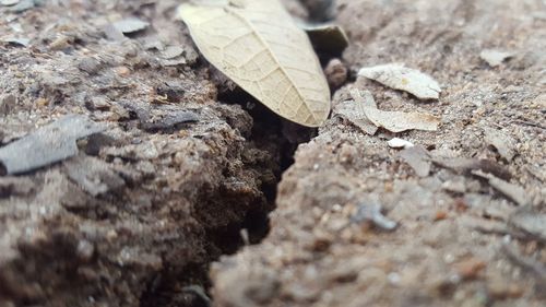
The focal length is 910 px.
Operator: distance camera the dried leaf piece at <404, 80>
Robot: About 15 centimeters.
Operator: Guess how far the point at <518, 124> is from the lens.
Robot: Roughly 14 centimeters from the viewpoint.
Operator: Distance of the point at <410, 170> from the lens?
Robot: Approximately 13 centimeters.
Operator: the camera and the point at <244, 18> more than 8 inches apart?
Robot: No.
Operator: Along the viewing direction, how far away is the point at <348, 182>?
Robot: That's 13 centimeters.
